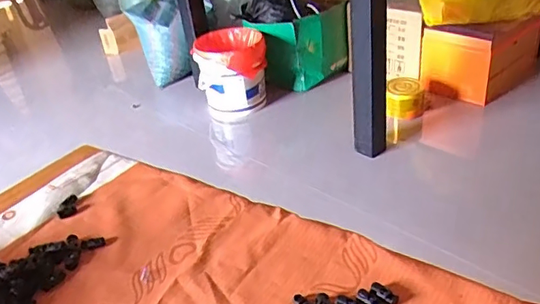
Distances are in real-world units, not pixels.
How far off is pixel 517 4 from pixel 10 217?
1759 mm

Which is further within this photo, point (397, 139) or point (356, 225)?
point (397, 139)

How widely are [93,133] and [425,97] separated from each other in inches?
51.48

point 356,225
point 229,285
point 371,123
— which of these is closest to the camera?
point 229,285

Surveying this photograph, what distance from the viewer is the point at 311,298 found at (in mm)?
490

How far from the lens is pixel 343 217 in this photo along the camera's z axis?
4.407 ft

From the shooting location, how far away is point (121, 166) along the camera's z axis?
745mm

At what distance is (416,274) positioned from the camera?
1.652 ft

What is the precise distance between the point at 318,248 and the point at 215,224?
0.433 ft

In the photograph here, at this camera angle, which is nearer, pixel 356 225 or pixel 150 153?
pixel 356 225

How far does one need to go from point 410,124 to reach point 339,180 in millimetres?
316

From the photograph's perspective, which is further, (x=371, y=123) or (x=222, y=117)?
(x=222, y=117)

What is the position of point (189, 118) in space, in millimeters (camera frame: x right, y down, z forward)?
(-312, -131, 1959)

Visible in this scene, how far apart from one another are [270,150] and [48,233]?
1.300 metres

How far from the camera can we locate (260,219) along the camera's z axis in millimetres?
606

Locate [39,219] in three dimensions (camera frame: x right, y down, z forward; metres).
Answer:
(-0.302, 0.089, 0.663)

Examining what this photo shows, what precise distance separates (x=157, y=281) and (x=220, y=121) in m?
1.400

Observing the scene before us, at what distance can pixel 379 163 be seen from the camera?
1723 millimetres

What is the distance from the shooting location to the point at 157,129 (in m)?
2.001

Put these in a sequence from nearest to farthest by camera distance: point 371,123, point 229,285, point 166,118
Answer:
point 229,285 → point 371,123 → point 166,118

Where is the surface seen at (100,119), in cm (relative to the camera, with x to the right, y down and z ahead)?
(-69.3, -13.2, 207.2)

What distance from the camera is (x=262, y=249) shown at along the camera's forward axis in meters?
0.563

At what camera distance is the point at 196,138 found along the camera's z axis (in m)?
1.977
